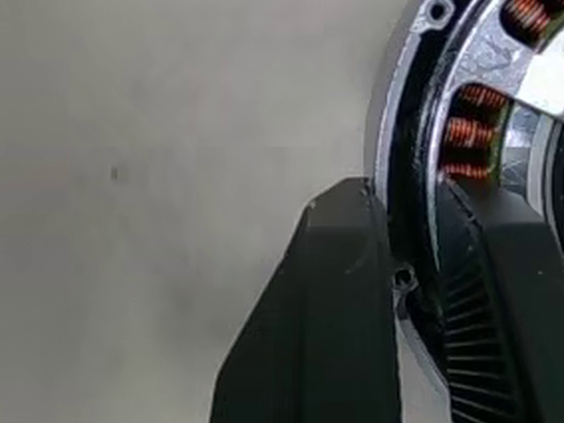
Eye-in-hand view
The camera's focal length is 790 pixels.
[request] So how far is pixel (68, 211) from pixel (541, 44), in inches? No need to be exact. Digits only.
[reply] 3
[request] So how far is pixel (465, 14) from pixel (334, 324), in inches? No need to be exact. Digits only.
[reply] 2
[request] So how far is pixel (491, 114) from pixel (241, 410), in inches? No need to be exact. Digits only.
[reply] 2
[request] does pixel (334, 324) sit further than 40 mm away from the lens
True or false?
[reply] True.
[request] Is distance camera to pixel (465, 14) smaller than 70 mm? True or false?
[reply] False.
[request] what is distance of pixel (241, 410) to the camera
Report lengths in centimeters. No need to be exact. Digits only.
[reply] 7
